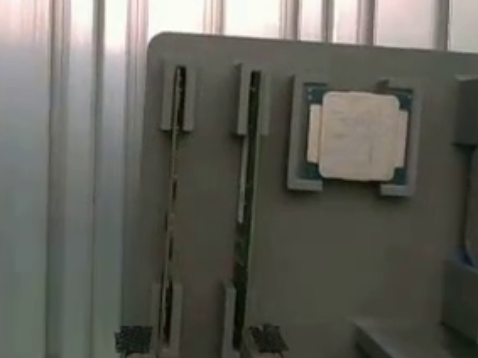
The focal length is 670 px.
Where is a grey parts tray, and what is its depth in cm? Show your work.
Position in the image: (338, 254)
Edges: (139, 218), (458, 243)
Span in the image = √((458 − 139)² + (243 − 218)²) = 320 px
Physical span ≈ 16.6 cm
Distance = focal length × physical span / span in the image = 670 × 16.6 / 320 = 34.8 cm
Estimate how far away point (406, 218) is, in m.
0.34
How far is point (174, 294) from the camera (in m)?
0.32
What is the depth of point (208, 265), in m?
0.34
